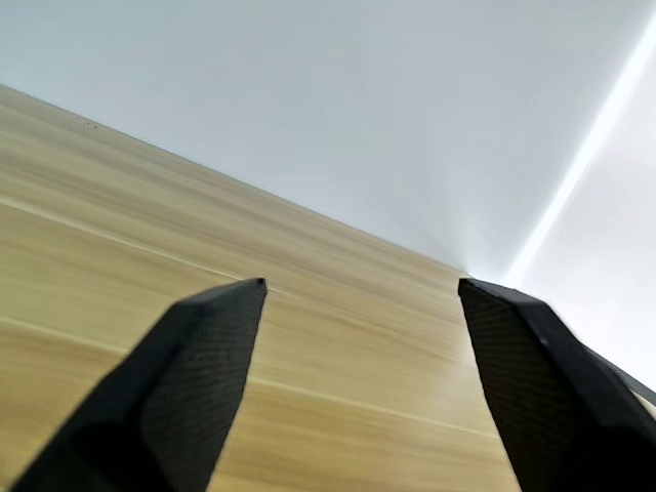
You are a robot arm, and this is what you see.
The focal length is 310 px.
**Quick sanity check: point [592, 394] more than 3 inches out from the camera?**
No.

**Quick sanity check: point [156, 134] more than 10 inches out from the camera?**
Yes.

**Quick sanity check: point [204, 385] more than 6 inches out from the camera?**
No.

**Quick sanity check: point [305, 191] more than 12 inches out from the camera?**
Yes.

**Quick sanity check: point [442, 261] more than 12 inches out from the camera?**
Yes.

**Quick sanity check: point [19, 53] more than 9 inches out from the camera?**
Yes.

**In this picture, how far from the camera is point [18, 96]?**
17.7 inches.

